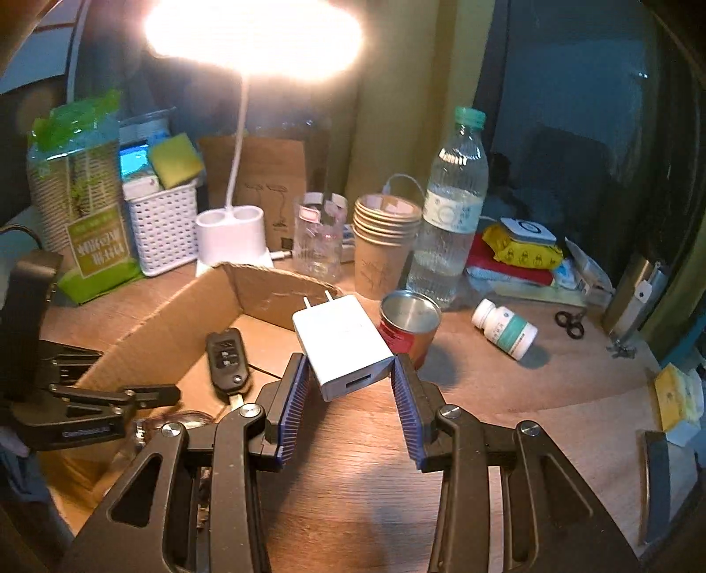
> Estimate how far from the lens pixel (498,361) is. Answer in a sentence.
In this image, the depth of pixel (498,361) is roughly 26.3 cm.
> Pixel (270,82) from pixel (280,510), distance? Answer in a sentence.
Measured point to point, pixel (270,82) and pixel (280,510) are 51.3 cm apart.
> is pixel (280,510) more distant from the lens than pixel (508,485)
Yep
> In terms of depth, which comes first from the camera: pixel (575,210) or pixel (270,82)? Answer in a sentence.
Pixel (575,210) and pixel (270,82) differ in depth, and the closer of them is pixel (270,82).
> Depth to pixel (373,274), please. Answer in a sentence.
From the lens, pixel (373,274) is about 30.8 cm away.
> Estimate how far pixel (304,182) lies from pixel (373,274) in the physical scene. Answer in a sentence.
The actual distance between pixel (373,274) and pixel (304,182) is close to 14.8 cm.
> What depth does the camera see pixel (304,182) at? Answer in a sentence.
The estimated depth of pixel (304,182) from the camera is 32.6 cm.
